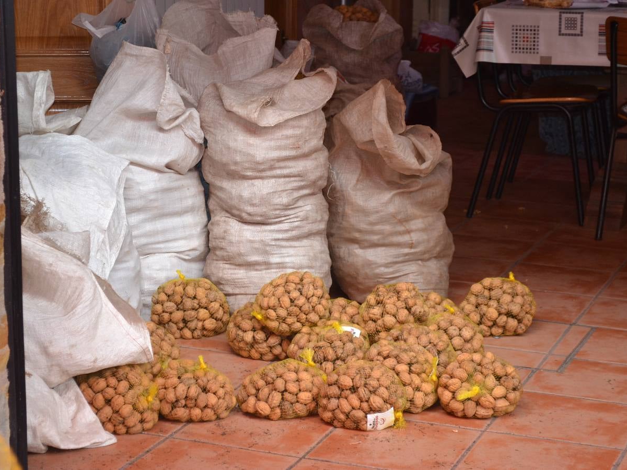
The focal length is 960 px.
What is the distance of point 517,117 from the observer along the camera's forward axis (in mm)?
4600

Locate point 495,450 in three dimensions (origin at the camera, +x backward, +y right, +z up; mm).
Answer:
(-2028, 384, -458)

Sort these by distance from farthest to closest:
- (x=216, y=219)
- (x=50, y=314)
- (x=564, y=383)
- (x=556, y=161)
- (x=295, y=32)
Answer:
(x=556, y=161) > (x=295, y=32) > (x=216, y=219) > (x=564, y=383) > (x=50, y=314)

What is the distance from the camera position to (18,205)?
1.57m

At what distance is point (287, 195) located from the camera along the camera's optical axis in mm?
2777

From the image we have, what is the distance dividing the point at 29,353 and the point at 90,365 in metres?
0.13

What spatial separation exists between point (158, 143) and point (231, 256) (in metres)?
0.39

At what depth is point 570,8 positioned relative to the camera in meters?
4.02

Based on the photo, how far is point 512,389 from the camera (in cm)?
220

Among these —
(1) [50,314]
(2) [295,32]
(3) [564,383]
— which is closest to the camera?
(1) [50,314]

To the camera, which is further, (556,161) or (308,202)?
(556,161)

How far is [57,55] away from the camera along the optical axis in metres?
3.28

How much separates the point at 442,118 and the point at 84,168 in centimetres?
461

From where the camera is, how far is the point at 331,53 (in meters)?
3.74

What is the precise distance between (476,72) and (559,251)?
0.94 metres

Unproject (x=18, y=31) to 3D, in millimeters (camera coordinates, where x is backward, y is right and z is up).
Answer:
(-3284, -1017, 702)

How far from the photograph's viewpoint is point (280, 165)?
2.75 meters

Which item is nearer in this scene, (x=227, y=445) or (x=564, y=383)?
(x=227, y=445)

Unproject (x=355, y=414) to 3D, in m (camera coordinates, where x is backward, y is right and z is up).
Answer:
(-2.09, 0.09, -0.39)

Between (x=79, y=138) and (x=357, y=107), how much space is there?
31.9 inches

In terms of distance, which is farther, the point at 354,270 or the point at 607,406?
the point at 354,270

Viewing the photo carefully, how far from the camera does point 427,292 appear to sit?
2895mm

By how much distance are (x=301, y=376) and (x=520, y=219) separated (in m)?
2.23
